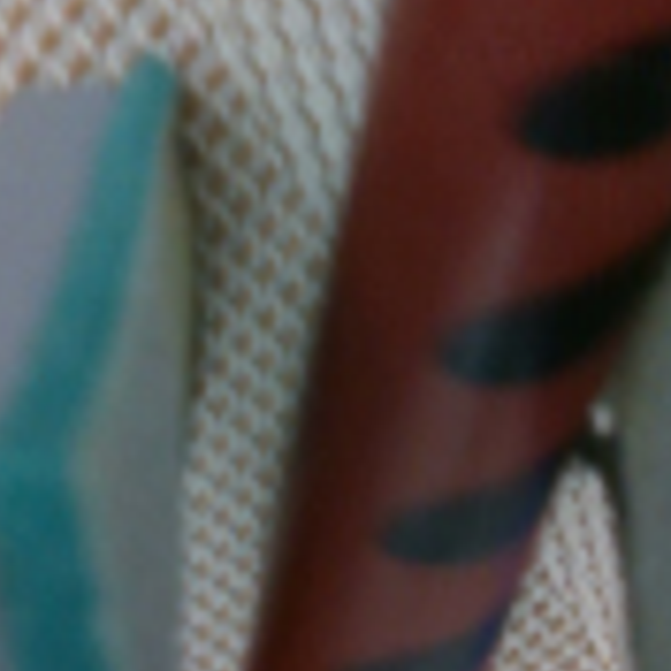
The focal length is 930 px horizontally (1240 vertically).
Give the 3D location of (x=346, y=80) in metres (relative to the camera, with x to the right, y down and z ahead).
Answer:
(0.001, -0.019, 0.093)

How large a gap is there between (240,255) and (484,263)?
0.138ft

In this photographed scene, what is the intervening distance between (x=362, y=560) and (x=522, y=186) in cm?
2.8

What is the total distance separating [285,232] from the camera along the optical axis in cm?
9.9

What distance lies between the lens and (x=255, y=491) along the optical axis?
4.41 inches

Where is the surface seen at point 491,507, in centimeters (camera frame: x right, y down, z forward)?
(1.2, 1.0, 7.3)

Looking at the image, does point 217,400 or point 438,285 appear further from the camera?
point 217,400

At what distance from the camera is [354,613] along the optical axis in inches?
3.09

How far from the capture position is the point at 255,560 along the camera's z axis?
116 millimetres

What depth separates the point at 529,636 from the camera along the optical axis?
12.4 centimetres

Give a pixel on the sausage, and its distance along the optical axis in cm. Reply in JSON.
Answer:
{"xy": [499, 385], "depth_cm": 6.7}

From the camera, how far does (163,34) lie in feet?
0.30

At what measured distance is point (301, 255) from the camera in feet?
0.33

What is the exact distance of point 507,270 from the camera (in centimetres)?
6.3

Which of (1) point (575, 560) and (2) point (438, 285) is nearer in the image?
(2) point (438, 285)

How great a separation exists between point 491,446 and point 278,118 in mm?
38

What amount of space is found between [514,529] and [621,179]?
0.96 inches

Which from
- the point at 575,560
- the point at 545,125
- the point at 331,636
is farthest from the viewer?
the point at 575,560
